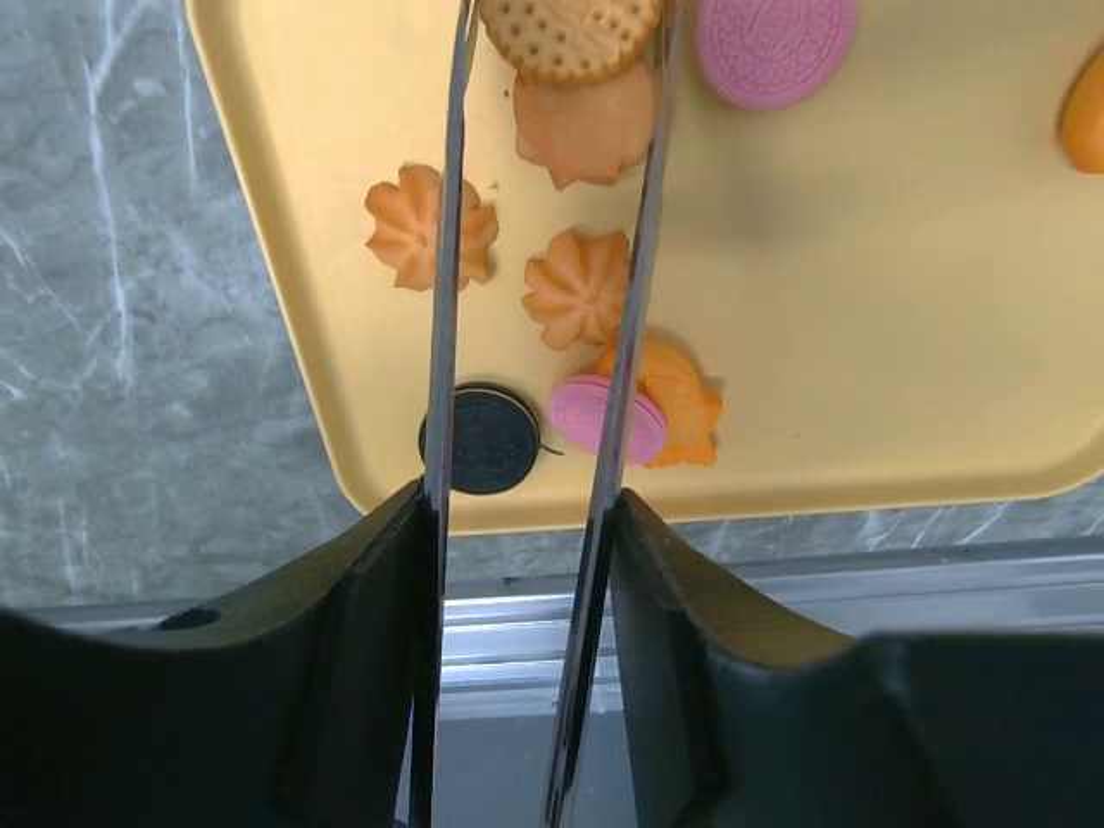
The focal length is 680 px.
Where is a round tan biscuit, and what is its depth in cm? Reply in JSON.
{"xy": [570, 35], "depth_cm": 17.5}
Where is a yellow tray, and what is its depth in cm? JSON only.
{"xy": [863, 345], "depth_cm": 24.4}
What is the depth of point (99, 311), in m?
0.244
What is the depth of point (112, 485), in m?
0.287
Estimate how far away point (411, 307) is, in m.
0.238
